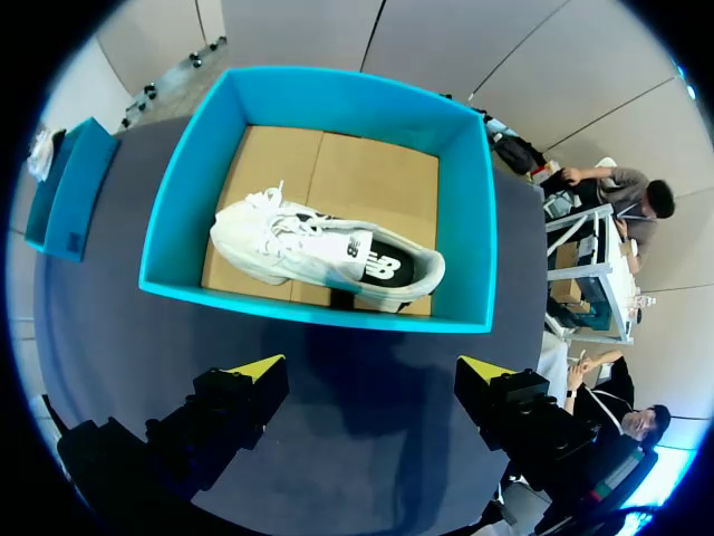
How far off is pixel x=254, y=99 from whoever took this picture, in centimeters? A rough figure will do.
about 25 cm
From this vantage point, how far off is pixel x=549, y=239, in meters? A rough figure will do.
about 1.13 m
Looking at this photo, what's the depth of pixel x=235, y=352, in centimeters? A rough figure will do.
about 29 cm
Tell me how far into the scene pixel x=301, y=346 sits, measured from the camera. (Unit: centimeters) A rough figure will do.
about 31 cm
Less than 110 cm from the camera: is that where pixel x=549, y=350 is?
yes
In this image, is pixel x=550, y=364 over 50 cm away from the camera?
yes
